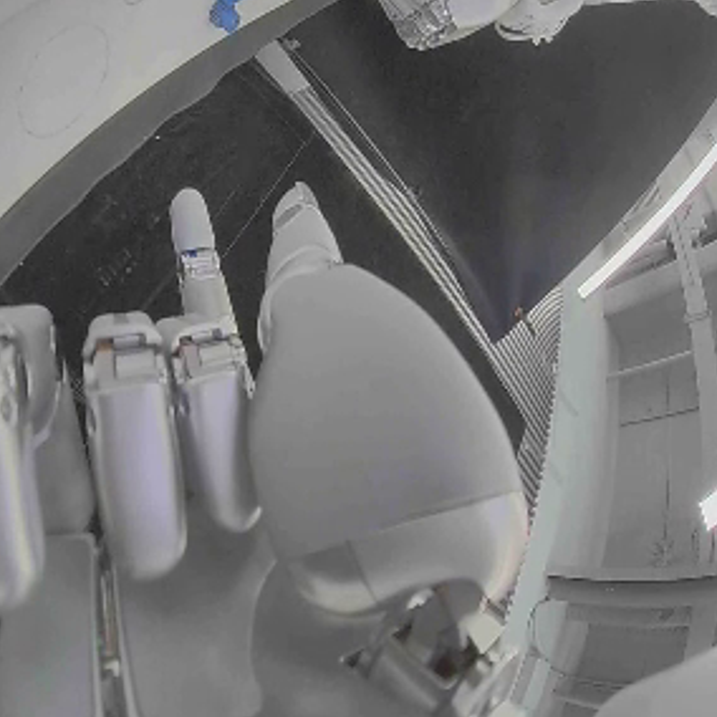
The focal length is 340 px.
- camera to the spot at pixel 417,165 distance pls
A: 104cm
B: 398cm
C: 781cm
D: 203cm
- A
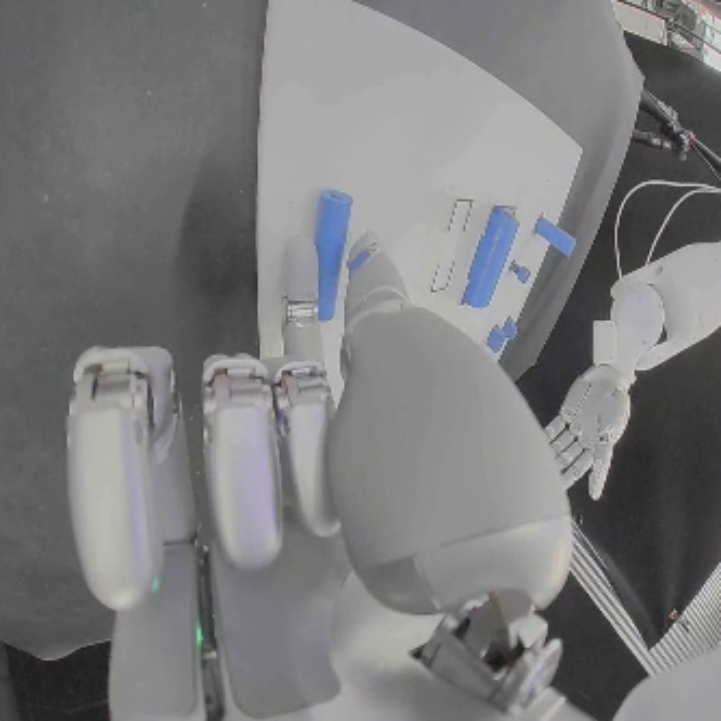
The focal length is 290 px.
- camera to the spot at pixel 429,297 distance pls
A: 10cm
B: 44cm
C: 21cm
- C
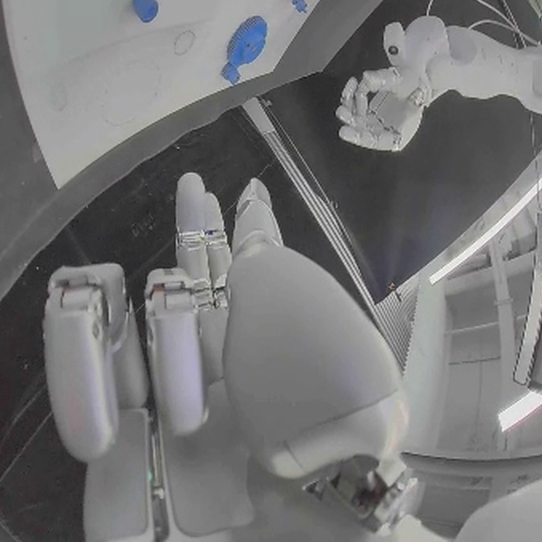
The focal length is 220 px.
- camera to the spot at pixel 149,250 distance pls
A: 69cm
B: 41cm
- A
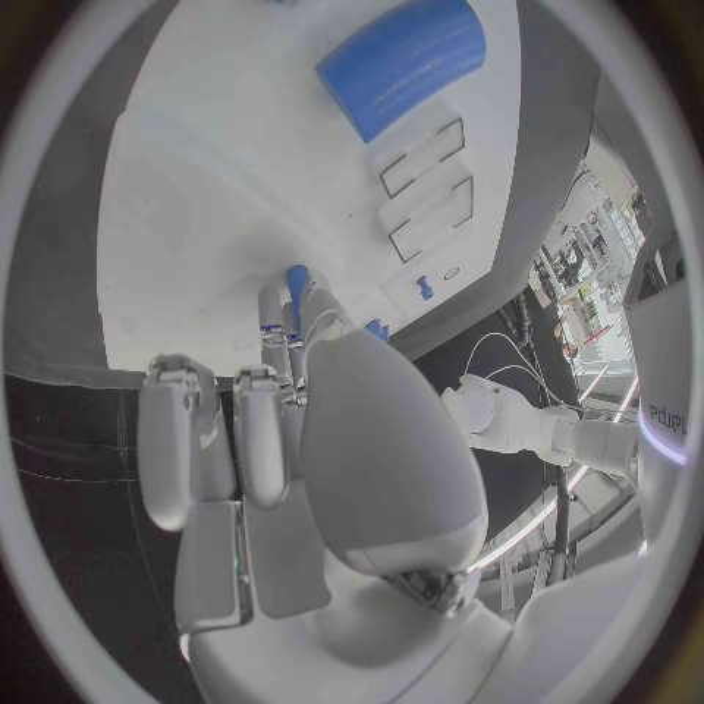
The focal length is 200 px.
- camera to the spot at pixel 497,179 distance pls
A: 8cm
B: 6cm
C: 17cm
D: 12cm
- D
